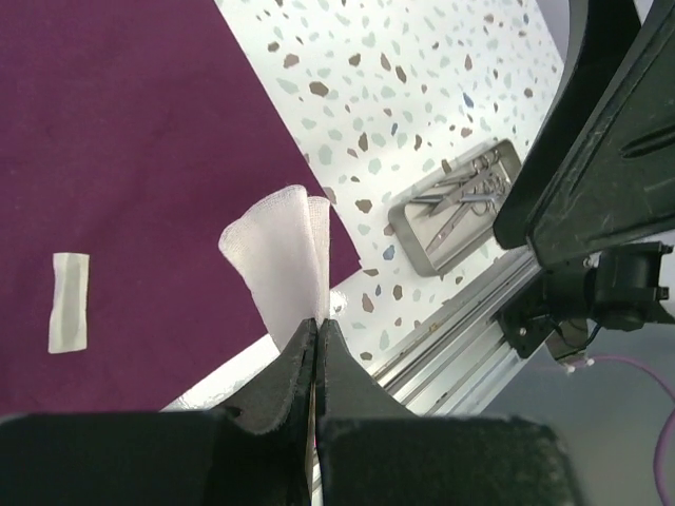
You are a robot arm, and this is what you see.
is the spot at 373,128 nearer to camera compared to the spot at 39,179
Answer:
no
Tell me the distance from the viewpoint to the spot at 612,390.
Answer:
0.582 meters
The spot at 105,236 is how far from the camera?
Answer:
0.312 meters
The spot at 584,458 is how far from the camera?
Answer:
0.542 meters
